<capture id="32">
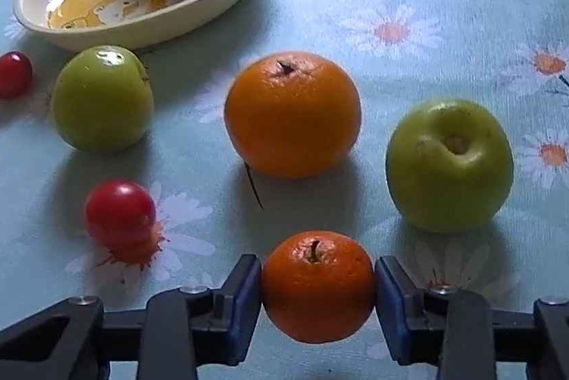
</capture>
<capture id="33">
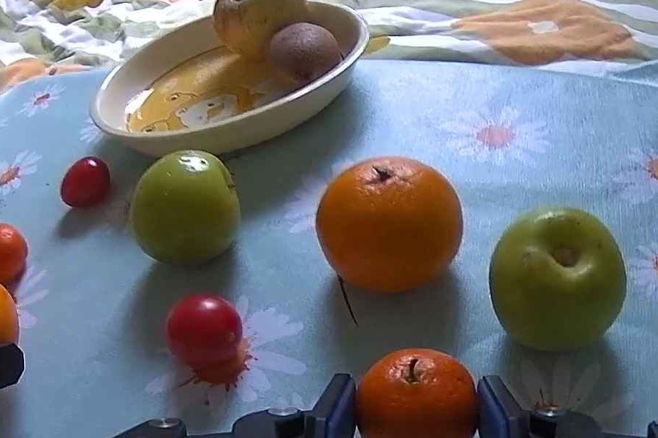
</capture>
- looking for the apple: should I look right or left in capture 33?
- right
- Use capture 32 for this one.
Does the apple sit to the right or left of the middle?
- right
